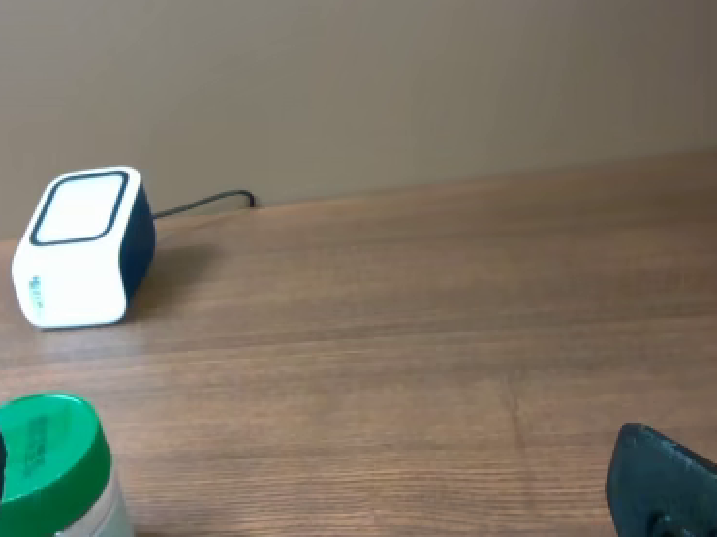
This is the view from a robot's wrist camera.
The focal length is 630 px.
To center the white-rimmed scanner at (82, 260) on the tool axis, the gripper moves 6.8 inches left and 6.0 inches down.
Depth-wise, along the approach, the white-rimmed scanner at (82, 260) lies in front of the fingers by 13.6 inches.
